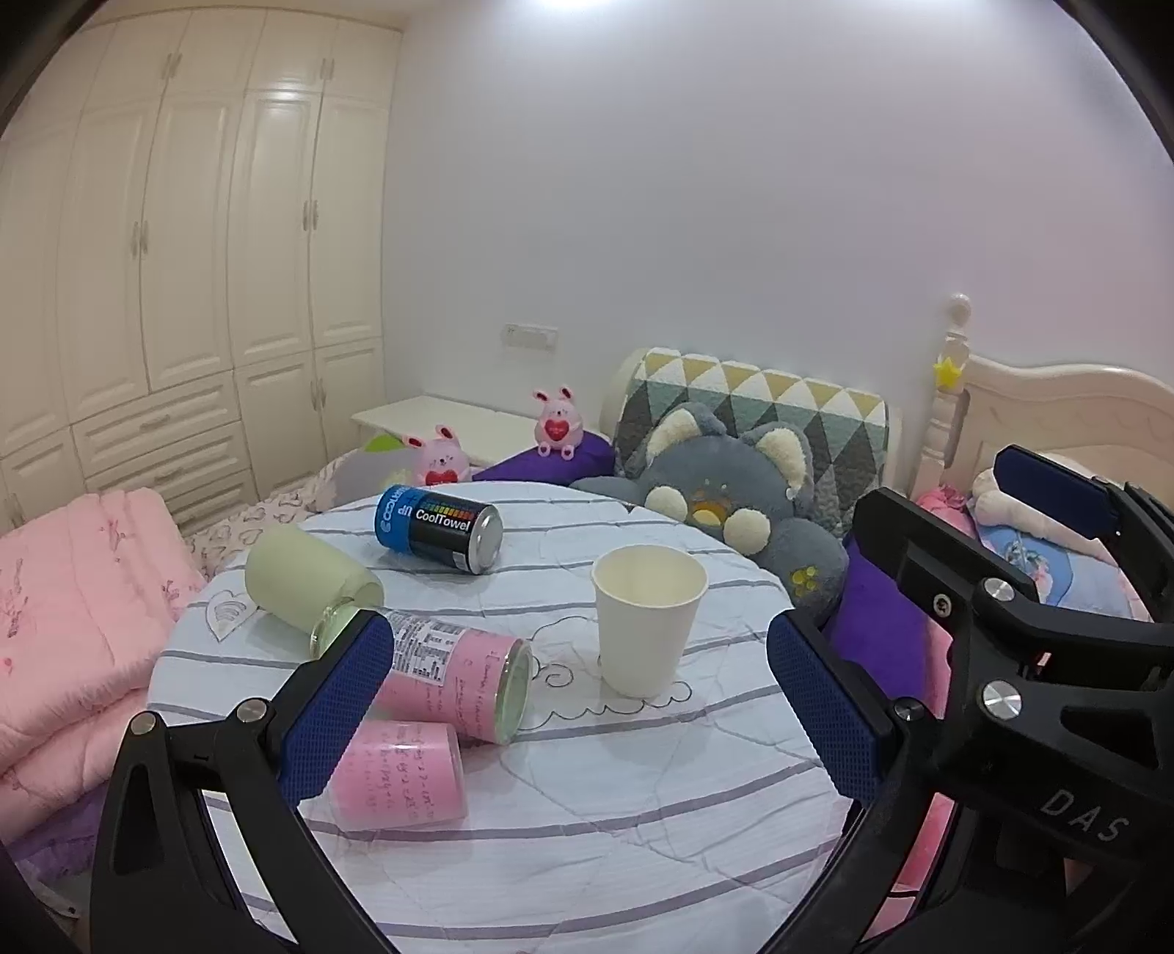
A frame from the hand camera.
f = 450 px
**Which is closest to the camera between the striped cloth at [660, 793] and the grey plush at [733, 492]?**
Comparing the striped cloth at [660, 793] and the grey plush at [733, 492], the smaller distance from the camera belongs to the striped cloth.

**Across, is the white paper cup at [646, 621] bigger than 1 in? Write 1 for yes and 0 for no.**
1

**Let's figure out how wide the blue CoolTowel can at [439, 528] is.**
The width across the blue CoolTowel can at [439, 528] works out to 6.3 cm.

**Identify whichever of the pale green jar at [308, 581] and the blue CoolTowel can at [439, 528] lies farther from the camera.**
Of the pale green jar at [308, 581] and the blue CoolTowel can at [439, 528], the camera is farther from the blue CoolTowel can.

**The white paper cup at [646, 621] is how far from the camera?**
Relative to the camera, the white paper cup at [646, 621] sits at a depth of 24.6 cm.

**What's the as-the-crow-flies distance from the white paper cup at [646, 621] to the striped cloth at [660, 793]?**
The direct distance between the white paper cup at [646, 621] and the striped cloth at [660, 793] works out to 10.5 cm.

